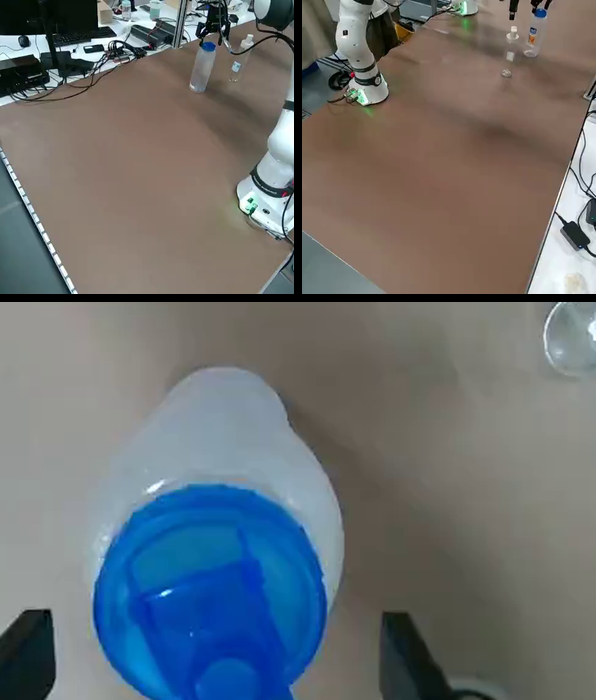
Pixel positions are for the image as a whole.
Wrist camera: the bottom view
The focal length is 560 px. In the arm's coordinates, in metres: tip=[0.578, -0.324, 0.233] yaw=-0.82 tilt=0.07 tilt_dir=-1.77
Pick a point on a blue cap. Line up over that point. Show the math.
Blue cap: at (208, 609)
Going straight down, the gripper lands at: (220, 620)
Offset right in the image: about -0.003 m
Offset up in the image: about 0.013 m
Image right, in the arm's axes = (cos(yaw), sin(yaw)) = (cos(-0.82), sin(-0.82)) = (0.682, -0.731)
Image up, in the arm's axes = (-sin(yaw), cos(yaw)) = (0.731, 0.682)
Move = offset right * image right + offset up * image up = -0.003 * (0.682, -0.731) + 0.013 * (0.731, 0.682) = (0.007, 0.011) m
New position = tip + move = (0.578, -0.324) + (0.007, 0.011) = (0.585, -0.313) m
Distance to move = sqrt(0.007^2 + 0.011^2) = 0.013 m
Already lined up (within 0.02 m)? 0.013 < 0.02, so yes
